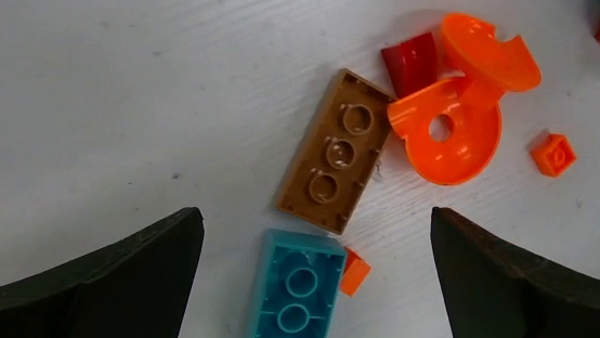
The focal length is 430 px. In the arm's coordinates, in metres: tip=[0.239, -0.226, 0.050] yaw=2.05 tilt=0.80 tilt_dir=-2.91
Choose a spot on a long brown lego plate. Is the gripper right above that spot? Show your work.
Long brown lego plate: at (338, 156)
Where the gripper would land: (298, 200)
Error right in the image: about 0.017 m
Error up in the image: about 0.018 m
Image right, in the arm's axes = (cos(yaw), sin(yaw)) = (cos(2.05), sin(2.05)) = (-0.461, 0.887)
Image up, in the arm's axes = (-sin(yaw), cos(yaw)) = (-0.887, -0.461)
Move = error right * image right + error up * image up = 0.017 * (-0.461, 0.887) + 0.018 * (-0.887, -0.461) = (-0.024, 0.007) m
New position = tip + move = (0.239, -0.226) + (-0.024, 0.007) = (0.215, -0.219) m
Length of the move = sqrt((-0.024)^2 + 0.007^2) = 0.025 m
Lined up (within 0.02 m)? 0.025 >= 0.02, so no
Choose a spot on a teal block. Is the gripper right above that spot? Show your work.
Teal block: at (301, 267)
Where the gripper would land: (298, 200)
Error right in the image: about -0.002 m
Error up in the image: about -0.025 m
Image right, in the arm's axes = (cos(yaw), sin(yaw)) = (cos(2.05), sin(2.05)) = (-0.461, 0.887)
Image up, in the arm's axes = (-sin(yaw), cos(yaw)) = (-0.887, -0.461)
Move = error right * image right + error up * image up = -0.002 * (-0.461, 0.887) + (-0.025) * (-0.887, -0.461) = (0.023, 0.010) m
New position = tip + move = (0.239, -0.226) + (0.023, 0.010) = (0.262, -0.216) m
Length of the move = sqrt(0.023^2 + 0.010^2) = 0.025 m
Lined up (within 0.02 m)? 0.025 >= 0.02, so no
